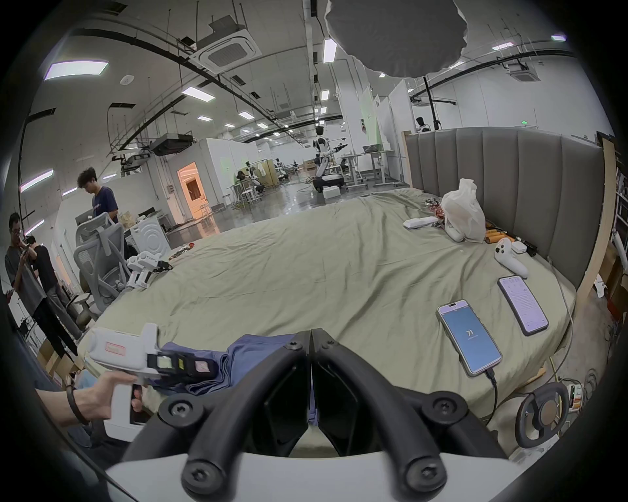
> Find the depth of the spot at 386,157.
about 365.6cm
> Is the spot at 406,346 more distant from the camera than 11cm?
yes
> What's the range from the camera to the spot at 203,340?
about 36.0cm
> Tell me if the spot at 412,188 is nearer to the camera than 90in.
yes
